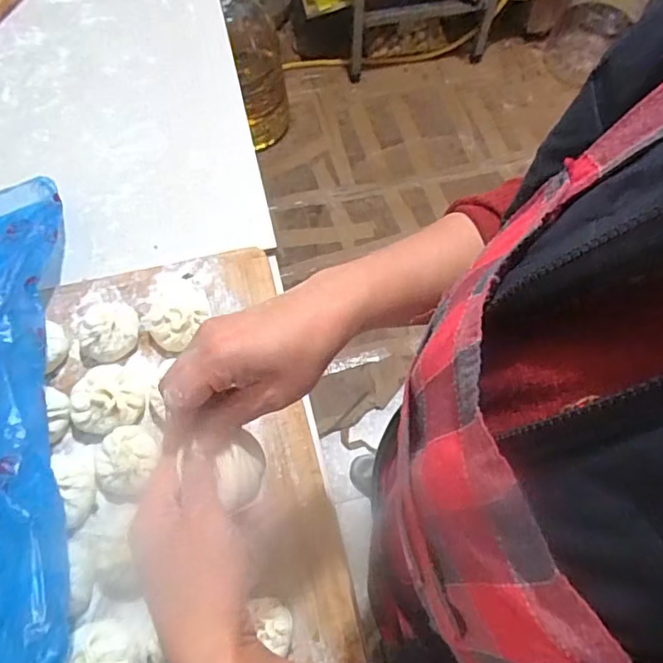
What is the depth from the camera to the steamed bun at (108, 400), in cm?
58.6
